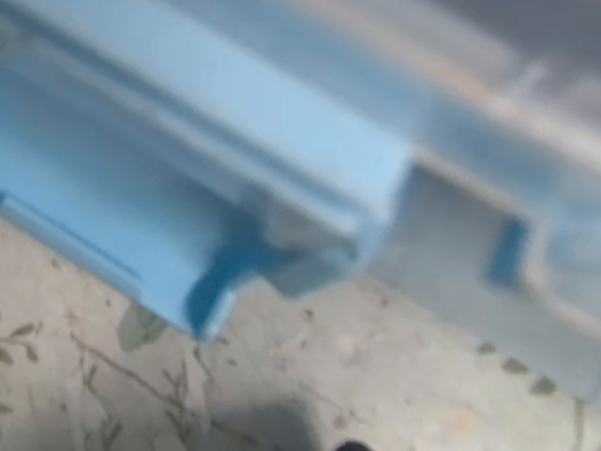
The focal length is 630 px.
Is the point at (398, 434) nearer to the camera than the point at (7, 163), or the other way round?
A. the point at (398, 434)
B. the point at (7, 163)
B.

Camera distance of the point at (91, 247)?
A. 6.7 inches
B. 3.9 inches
B.

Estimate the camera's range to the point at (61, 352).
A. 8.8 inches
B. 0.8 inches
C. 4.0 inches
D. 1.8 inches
C.

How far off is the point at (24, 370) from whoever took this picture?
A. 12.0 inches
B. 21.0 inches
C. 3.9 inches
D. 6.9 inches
C.

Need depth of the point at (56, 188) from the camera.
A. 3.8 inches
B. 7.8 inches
A.

